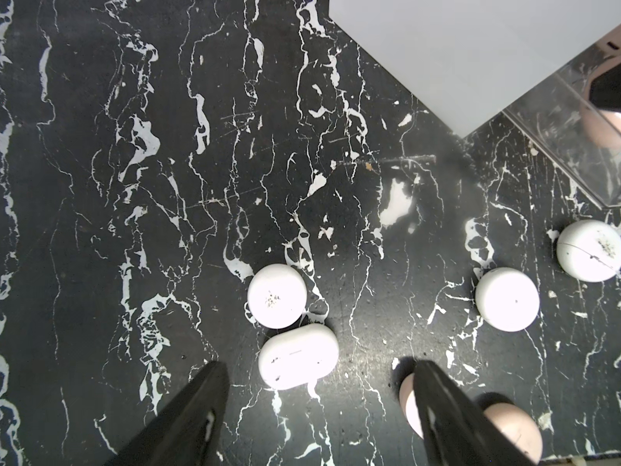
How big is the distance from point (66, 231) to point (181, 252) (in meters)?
0.104

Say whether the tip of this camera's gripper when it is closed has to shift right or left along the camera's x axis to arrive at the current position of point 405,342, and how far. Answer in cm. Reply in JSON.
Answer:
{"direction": "right", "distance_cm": 8.1}

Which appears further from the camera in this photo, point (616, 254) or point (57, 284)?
point (57, 284)

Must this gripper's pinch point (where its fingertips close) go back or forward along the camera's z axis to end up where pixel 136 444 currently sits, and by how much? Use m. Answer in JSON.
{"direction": "back", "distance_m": 0.037}

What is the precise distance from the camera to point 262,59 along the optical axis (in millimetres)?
244

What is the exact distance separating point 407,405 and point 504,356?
0.335 feet

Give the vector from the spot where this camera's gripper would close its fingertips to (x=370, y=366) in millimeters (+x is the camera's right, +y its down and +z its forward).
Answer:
(49, 63, 135)

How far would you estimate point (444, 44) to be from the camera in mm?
178

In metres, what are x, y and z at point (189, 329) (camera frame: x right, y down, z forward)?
(-0.106, 0.079, 0.237)

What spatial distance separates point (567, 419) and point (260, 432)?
27.3cm

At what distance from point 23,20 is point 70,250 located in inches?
8.22

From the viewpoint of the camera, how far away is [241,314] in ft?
0.776

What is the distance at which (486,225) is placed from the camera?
9.13 inches

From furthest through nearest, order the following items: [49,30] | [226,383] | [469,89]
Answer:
[49,30]
[469,89]
[226,383]

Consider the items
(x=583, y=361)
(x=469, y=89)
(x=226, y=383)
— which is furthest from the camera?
(x=583, y=361)

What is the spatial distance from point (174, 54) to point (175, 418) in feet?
0.932

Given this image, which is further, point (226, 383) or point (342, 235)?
point (342, 235)

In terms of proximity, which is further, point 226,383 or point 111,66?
point 111,66

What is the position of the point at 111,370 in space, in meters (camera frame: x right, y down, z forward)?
(-0.173, 0.112, 0.238)

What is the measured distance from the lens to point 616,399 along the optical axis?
223 mm

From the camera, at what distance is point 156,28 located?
0.816 ft

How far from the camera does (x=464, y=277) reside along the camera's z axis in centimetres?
23.1

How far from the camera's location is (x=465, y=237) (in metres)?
0.232

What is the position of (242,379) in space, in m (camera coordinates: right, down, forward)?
(-0.059, 0.120, 0.234)

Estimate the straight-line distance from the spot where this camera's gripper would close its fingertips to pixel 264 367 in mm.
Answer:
133

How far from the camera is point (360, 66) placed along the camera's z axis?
0.241 metres
